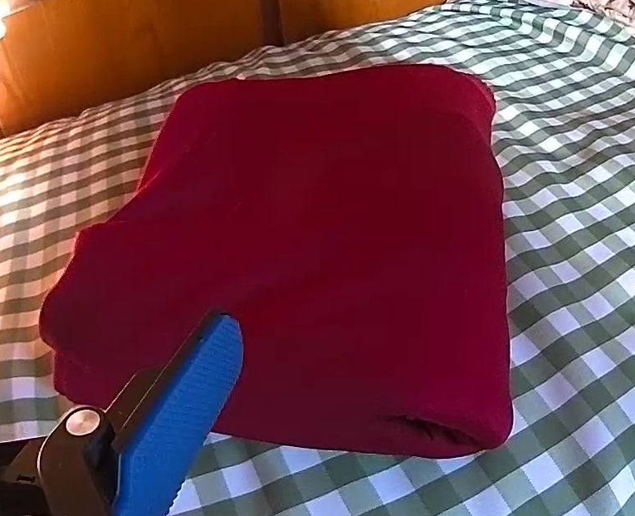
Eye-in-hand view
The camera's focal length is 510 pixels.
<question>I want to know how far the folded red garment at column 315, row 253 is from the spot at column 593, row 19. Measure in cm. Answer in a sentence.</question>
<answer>The folded red garment at column 315, row 253 and the spot at column 593, row 19 are 54.6 centimeters apart.</answer>
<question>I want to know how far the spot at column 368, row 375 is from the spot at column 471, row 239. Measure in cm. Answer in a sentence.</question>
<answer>The spot at column 368, row 375 and the spot at column 471, row 239 are 9.7 centimeters apart.</answer>
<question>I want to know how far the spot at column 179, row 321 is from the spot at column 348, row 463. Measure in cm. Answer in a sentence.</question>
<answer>The spot at column 179, row 321 and the spot at column 348, row 463 are 10.0 centimeters apart.</answer>
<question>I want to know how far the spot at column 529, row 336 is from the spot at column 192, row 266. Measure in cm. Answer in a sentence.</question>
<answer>The spot at column 529, row 336 and the spot at column 192, row 266 are 17.9 centimeters apart.</answer>
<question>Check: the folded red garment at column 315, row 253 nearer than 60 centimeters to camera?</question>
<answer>yes</answer>
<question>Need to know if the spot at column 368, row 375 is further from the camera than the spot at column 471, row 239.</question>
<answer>no</answer>
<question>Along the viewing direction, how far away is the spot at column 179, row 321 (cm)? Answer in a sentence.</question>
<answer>The distance between the lens and the spot at column 179, row 321 is 23.7 centimeters.</answer>
